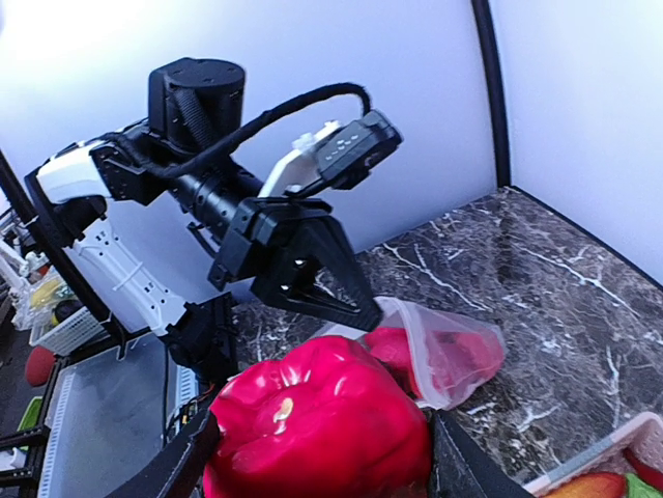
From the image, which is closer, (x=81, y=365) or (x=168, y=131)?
(x=168, y=131)

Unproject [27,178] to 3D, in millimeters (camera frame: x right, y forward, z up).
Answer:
(-384, 346, 92)

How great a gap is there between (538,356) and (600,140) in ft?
1.292

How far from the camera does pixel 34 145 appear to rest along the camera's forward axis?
19.43 inches

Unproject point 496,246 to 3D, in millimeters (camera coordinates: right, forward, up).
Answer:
(337, 628, 6)

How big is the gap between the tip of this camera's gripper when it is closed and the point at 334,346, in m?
0.028

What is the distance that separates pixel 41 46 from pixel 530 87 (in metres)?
0.930

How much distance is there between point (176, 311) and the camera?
496 millimetres

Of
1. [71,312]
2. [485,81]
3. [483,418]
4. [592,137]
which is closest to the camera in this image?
[483,418]

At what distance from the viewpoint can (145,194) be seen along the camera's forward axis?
26.8 cm

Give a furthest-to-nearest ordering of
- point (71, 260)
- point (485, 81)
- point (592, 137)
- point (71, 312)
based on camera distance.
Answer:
point (71, 312), point (485, 81), point (71, 260), point (592, 137)

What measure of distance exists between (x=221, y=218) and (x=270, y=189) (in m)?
0.045

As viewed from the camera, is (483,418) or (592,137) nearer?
(483,418)

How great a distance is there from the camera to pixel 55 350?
729mm

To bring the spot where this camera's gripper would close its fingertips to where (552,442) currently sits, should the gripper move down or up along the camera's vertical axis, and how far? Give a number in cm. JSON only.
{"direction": "down", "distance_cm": 18.3}

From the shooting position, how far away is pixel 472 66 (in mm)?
656

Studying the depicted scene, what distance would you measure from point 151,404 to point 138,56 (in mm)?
620

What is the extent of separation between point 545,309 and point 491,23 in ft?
1.912

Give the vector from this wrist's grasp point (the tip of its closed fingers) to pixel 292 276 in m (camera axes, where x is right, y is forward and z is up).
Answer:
(-0.019, 0.134, 0.035)

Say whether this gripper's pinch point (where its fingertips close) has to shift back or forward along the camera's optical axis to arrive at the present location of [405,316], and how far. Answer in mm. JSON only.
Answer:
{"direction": "forward", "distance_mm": 124}

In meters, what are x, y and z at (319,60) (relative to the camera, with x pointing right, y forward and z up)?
(-0.004, 0.580, 0.340)

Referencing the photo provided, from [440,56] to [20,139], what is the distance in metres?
0.847

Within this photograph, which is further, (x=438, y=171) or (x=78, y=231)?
(x=438, y=171)

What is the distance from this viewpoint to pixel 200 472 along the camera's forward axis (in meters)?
0.075

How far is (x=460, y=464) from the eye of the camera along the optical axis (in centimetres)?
6.6

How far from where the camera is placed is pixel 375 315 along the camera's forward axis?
22.0 centimetres

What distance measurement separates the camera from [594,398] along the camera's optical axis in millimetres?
341
